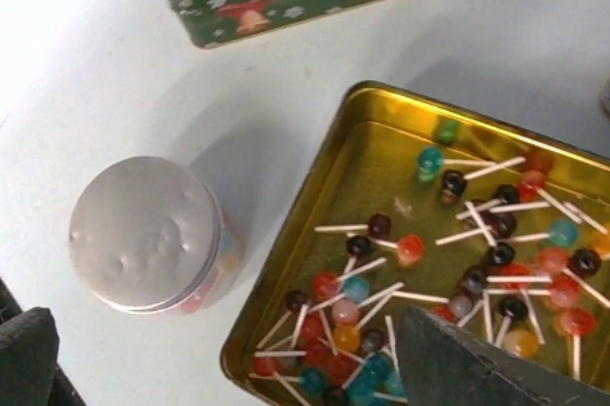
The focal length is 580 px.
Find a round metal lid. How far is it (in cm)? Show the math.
Position in the image: (144, 214)
Endpoints: (90, 287), (198, 179)
Size in pixels = sqrt((198 - 90)**2 + (287 - 179)**2) = 153 px
Physical size ~ 8.0 cm
Depth = focal length * physical size / size in pixels = 580 * 8.0 / 153 = 30.3 cm
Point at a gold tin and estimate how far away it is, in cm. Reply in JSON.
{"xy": [361, 184], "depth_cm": 33.4}
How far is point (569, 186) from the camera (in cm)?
29.8
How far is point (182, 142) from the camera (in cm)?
37.7
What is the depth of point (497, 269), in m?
0.303
